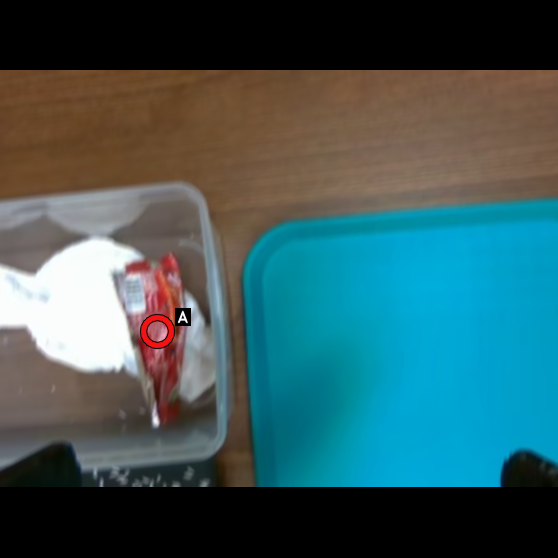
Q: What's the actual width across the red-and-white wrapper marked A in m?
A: 0.044
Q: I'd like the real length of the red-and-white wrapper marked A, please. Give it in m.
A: 0.124
